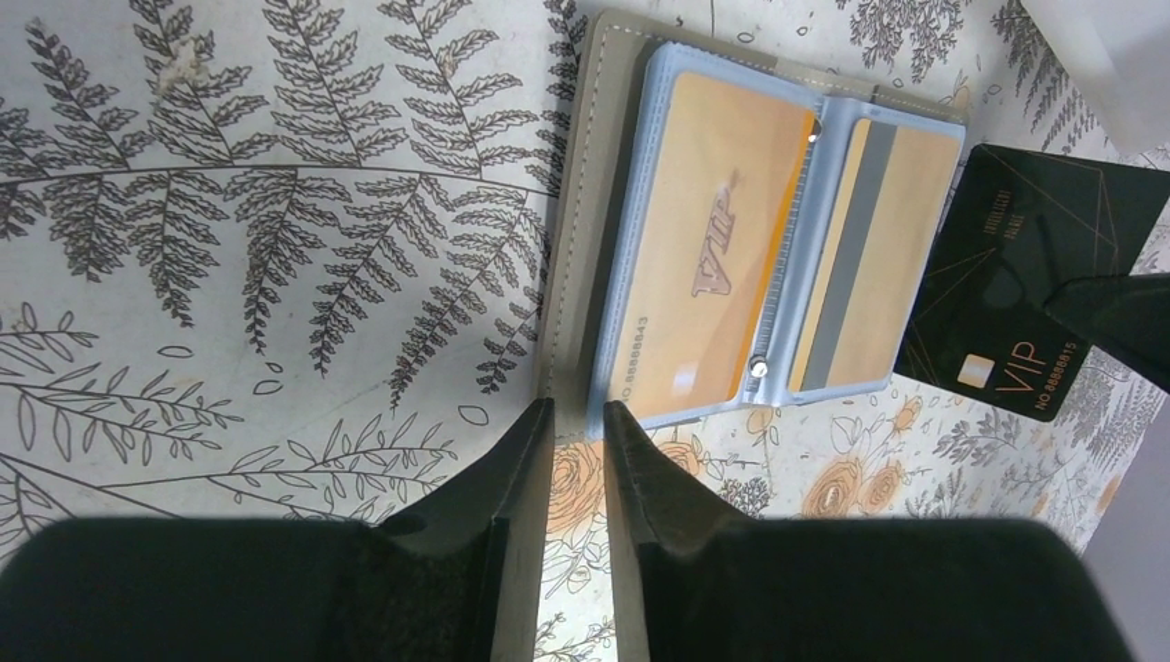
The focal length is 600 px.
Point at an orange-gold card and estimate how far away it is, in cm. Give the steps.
Position in the image: (737, 131)
Edges: (661, 414), (748, 90)
Span in the image = √((748 - 661)² + (414 - 90)²) = 335 px
Physical span ≈ 8.3 cm
Depth = focal length · physical span / span in the image = 600 · 8.3 / 335 = 14.9 cm
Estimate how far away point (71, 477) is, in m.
0.10
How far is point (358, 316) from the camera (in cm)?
12.2
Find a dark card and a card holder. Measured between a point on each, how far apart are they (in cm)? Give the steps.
Dark card: pixel (1054, 214), depth ≈ 19.2 cm
Card holder: pixel (785, 192), depth ≈ 15.6 cm
Difference in the image plane ≈ 10.1 cm
Depth difference = 19.2 - 15.6 = 3.6 cm
Total distance = √(difference in the image plane² + depth difference²) = √(10.1² + 3.6²) = 10.7 cm
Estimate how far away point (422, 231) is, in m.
0.12
